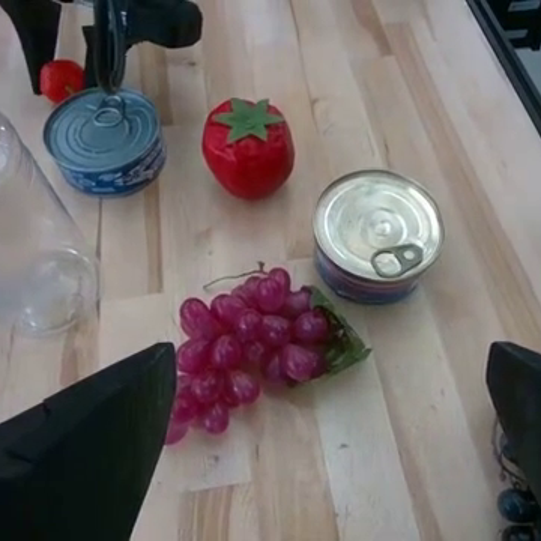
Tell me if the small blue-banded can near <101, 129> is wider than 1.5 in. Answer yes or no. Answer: Yes
